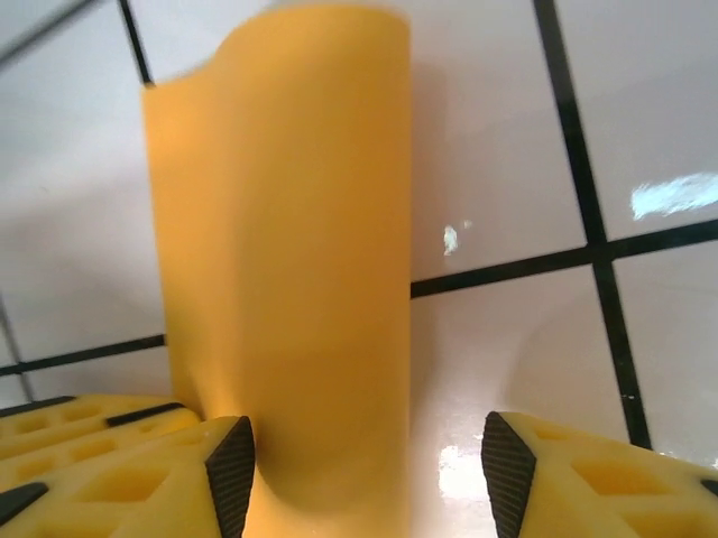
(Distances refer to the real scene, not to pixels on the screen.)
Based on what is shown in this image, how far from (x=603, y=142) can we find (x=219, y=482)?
9.4 cm

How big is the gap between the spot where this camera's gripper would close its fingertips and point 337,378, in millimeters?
17

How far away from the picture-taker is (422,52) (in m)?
0.10

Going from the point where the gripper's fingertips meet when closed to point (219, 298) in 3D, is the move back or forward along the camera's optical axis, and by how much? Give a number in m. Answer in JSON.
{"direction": "forward", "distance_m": 0.031}

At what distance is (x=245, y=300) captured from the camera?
0.12 meters

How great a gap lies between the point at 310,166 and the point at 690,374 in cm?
8.8

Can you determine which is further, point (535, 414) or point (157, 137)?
point (157, 137)

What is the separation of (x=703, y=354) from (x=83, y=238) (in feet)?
0.56

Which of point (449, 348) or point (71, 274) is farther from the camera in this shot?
point (71, 274)

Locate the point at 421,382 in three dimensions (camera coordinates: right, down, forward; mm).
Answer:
(15, 27, 108)

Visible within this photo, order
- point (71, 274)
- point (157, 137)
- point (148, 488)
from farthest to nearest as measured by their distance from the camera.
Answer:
1. point (71, 274)
2. point (157, 137)
3. point (148, 488)

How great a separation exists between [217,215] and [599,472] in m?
0.10

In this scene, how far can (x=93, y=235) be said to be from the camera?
0.14 m

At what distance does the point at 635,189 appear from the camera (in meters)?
0.09

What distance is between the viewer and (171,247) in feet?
0.42

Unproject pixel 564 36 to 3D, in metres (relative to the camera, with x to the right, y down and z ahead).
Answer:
(0.040, -0.046, 0.085)

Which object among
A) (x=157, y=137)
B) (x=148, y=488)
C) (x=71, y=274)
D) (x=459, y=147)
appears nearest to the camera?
(x=148, y=488)

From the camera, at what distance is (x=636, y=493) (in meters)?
0.07

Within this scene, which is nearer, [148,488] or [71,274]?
[148,488]

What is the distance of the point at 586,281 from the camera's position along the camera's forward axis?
91mm

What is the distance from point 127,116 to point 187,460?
10.3 cm

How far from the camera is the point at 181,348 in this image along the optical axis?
0.14 meters

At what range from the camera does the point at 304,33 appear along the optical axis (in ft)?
0.28

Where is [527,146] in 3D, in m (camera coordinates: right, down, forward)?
(0.035, -0.026, 0.090)

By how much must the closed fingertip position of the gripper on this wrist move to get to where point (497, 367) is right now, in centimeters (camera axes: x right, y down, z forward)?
(3.0, -1.3, 0.8)

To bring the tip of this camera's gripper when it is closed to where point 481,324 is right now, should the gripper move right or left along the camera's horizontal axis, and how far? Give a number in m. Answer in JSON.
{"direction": "right", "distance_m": 0.026}

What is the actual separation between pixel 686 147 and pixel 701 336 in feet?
0.12
